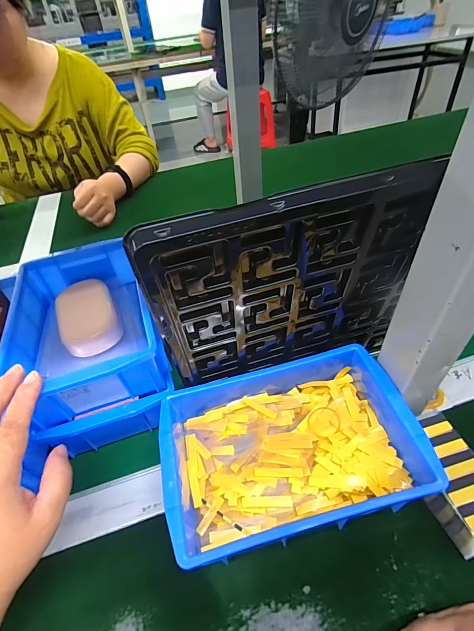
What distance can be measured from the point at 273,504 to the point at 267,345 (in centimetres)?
12.7

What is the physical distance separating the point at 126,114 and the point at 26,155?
260mm

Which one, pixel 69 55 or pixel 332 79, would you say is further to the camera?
pixel 332 79

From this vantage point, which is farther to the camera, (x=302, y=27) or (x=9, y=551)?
(x=302, y=27)

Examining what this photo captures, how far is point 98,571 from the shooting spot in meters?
0.27

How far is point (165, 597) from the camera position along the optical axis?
25.1 cm

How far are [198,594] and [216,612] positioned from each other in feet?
0.06

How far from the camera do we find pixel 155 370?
290 millimetres

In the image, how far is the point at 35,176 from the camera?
0.81m

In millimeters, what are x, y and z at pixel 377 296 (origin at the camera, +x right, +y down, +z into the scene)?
(120, -17, 283)

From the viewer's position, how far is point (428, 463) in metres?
0.24

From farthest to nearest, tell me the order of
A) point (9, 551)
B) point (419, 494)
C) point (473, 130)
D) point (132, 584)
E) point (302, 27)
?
point (302, 27)
point (132, 584)
point (419, 494)
point (9, 551)
point (473, 130)

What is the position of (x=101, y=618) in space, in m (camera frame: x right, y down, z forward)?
(-0.102, 0.227, 0.248)

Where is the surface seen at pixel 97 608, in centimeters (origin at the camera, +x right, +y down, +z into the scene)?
(-10.6, 22.4, 25.2)

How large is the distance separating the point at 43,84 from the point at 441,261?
0.92m

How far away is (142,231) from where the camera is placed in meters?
0.17

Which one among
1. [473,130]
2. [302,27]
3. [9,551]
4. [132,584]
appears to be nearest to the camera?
[473,130]

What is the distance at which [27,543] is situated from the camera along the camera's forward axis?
0.21 metres

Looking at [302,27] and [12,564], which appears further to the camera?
[302,27]

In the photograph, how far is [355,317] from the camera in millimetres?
303

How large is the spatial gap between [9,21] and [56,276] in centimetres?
59.7

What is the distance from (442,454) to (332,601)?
0.495 ft

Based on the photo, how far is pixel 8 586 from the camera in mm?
203
